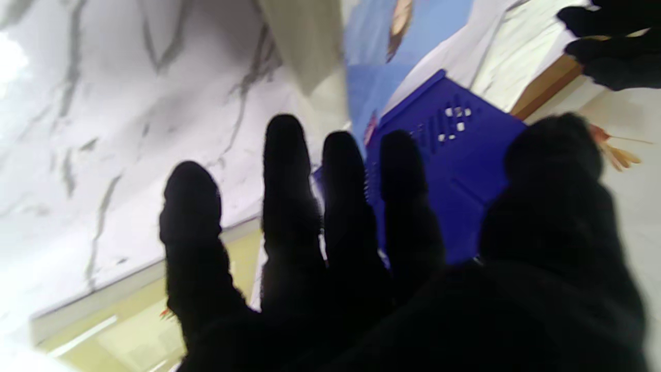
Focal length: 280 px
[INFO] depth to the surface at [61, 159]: 10 cm
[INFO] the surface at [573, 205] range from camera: 6 cm
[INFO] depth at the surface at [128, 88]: 10 cm
